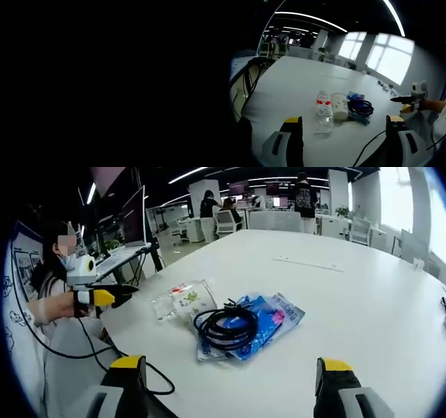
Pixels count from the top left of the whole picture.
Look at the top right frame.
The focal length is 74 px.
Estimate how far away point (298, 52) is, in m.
0.89
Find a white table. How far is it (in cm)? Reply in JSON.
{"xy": [292, 83], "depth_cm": 31.5}
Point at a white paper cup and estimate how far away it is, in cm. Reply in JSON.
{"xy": [339, 106], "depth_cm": 22.4}
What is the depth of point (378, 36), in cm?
235.2
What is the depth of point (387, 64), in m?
2.17
